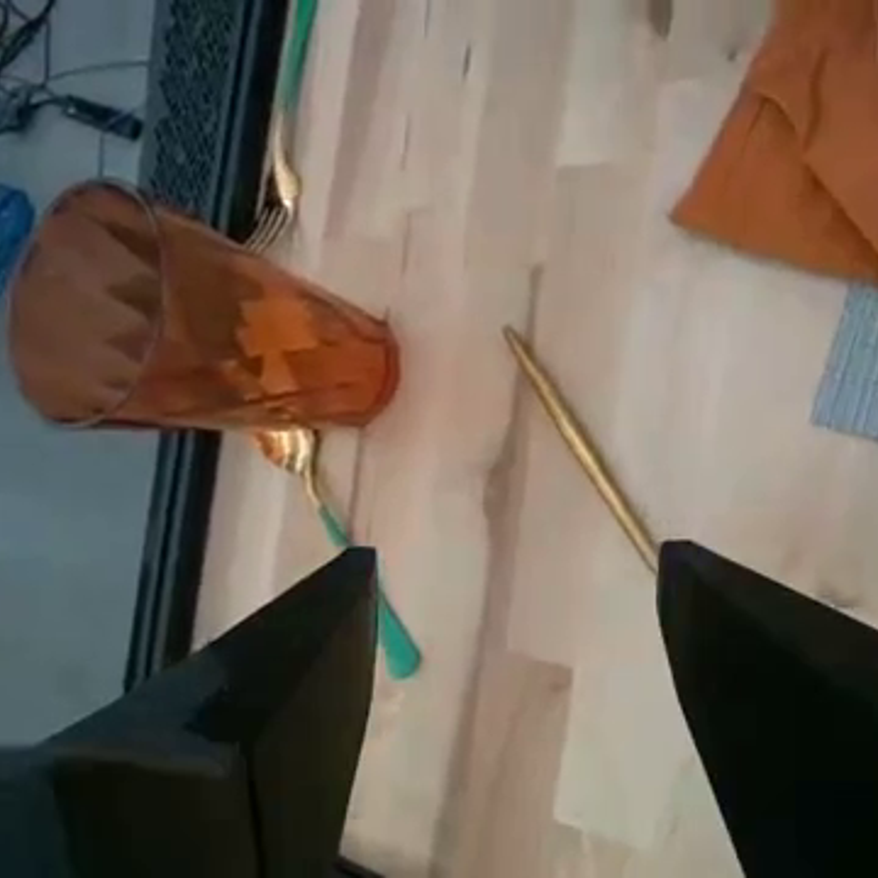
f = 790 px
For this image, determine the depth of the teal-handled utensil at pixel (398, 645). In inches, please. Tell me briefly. About 15.2 inches from the camera.
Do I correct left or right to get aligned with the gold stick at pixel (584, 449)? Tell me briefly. Confirmed: right.
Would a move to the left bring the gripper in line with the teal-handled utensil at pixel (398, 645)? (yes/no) Yes
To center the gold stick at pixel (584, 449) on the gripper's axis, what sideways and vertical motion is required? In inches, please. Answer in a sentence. The alignment correction needed for the gold stick at pixel (584, 449) in the gripper's frame is 1.8 inches to the right and 2.4 inches down.
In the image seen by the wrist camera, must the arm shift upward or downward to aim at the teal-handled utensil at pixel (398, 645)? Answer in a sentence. Go down to aim at the teal-handled utensil at pixel (398, 645).
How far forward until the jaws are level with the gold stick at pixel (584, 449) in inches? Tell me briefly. Estimated 8.8 inches.
